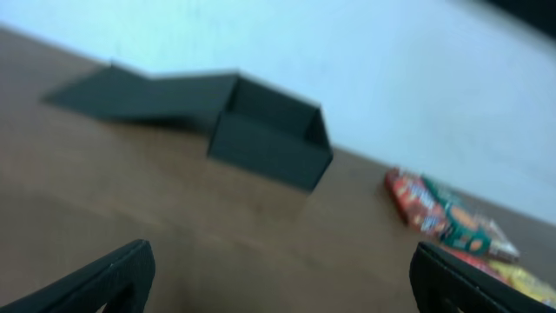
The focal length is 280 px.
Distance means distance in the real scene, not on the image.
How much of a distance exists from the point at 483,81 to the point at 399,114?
0.192 metres

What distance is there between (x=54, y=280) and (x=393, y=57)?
628 mm

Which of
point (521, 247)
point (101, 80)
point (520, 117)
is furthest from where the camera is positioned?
point (520, 117)

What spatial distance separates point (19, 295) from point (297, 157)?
328 mm

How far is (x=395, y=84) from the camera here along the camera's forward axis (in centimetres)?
61.2

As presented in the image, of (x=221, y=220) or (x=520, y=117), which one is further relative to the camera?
(x=520, y=117)

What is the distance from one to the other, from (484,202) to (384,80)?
0.472 metres

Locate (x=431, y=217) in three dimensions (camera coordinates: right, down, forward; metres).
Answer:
(0.264, 0.107, 0.491)

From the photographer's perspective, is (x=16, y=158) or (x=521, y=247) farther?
(x=521, y=247)

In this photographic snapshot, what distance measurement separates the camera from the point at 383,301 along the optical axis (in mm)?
344

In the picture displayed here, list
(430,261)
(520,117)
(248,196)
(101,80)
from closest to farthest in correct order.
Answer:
(430,261) → (248,196) → (101,80) → (520,117)

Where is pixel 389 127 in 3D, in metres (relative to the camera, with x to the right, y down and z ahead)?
(0.257, -0.069, 0.663)

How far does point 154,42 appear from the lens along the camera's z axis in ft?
1.767

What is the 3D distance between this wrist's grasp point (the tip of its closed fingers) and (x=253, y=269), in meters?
0.232

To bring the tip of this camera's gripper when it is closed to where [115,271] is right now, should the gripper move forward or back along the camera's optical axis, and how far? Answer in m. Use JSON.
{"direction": "back", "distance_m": 0.020}

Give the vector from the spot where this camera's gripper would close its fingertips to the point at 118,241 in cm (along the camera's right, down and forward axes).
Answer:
(-15.6, 4.8, 17.6)

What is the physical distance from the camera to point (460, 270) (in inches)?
2.80

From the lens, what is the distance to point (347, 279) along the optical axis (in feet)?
1.147

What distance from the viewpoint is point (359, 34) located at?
1.823 feet

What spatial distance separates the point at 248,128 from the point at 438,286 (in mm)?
348

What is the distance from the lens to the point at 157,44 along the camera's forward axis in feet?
1.777

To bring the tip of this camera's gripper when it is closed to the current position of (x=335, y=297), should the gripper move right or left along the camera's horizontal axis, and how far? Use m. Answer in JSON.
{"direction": "right", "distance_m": 0.064}

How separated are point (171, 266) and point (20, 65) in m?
0.415

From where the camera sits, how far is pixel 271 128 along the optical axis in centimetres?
60.0

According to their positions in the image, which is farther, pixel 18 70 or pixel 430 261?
pixel 18 70

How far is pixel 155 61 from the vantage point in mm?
556

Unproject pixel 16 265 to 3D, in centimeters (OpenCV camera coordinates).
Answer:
(-21.0, 8.6, 22.2)
